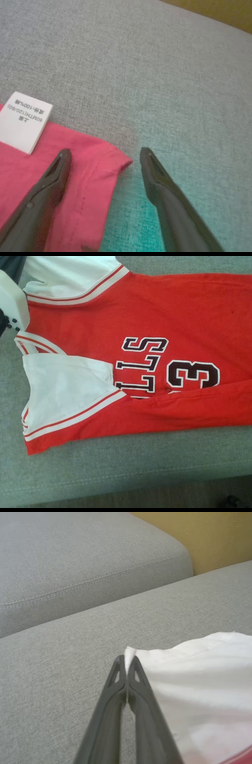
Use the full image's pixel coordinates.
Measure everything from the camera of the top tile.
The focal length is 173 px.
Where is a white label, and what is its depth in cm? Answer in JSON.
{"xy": [20, 122], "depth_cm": 9.9}
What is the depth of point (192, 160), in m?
0.120
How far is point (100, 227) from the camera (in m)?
0.083
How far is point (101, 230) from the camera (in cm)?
8.3
